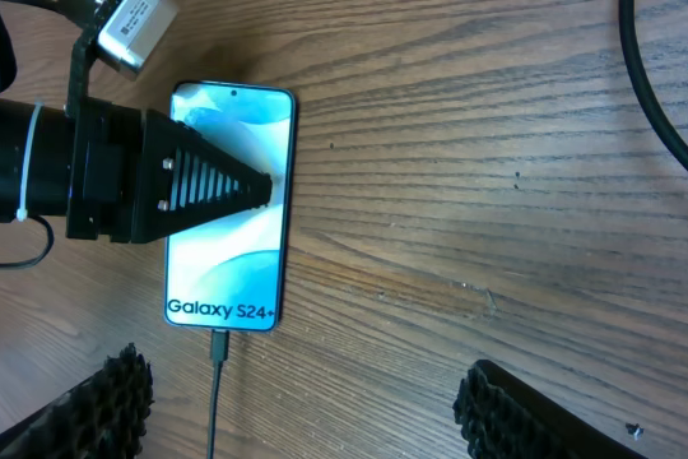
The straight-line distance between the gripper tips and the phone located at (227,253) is 18.1 cm.
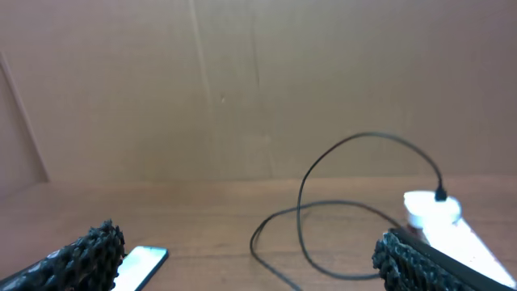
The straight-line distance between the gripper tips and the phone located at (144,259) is 43.5 cm.
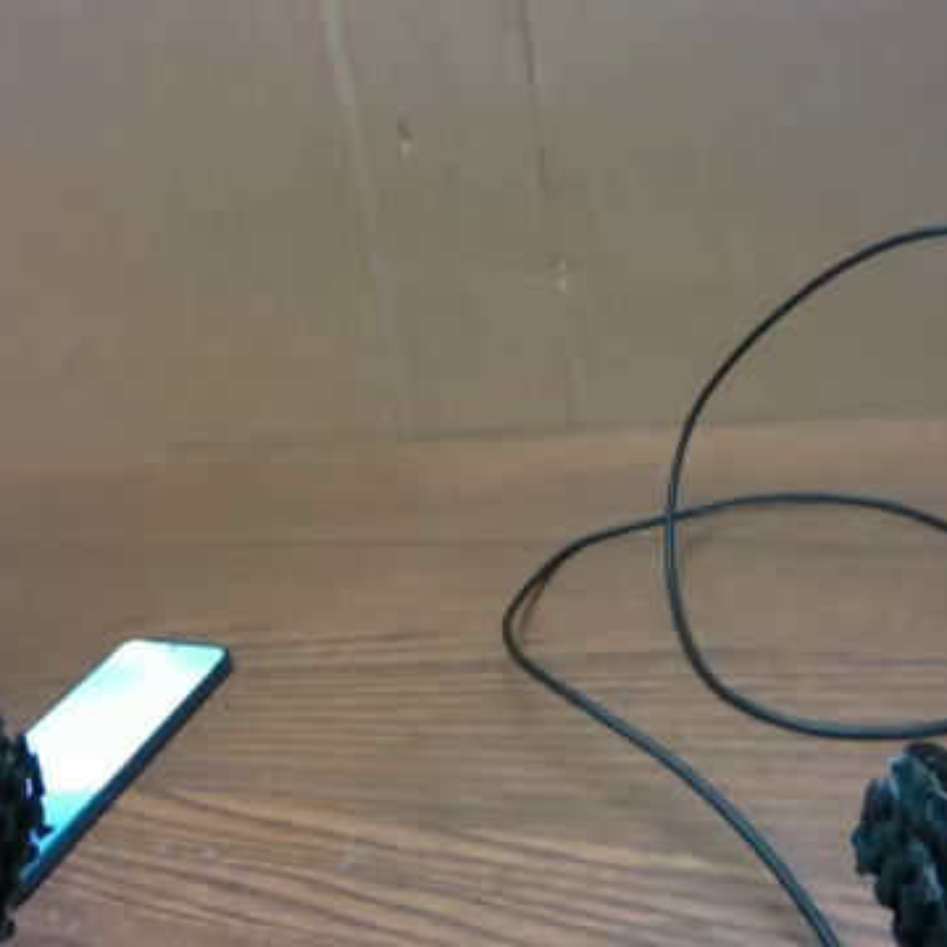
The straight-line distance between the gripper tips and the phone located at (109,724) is 37.3 cm.
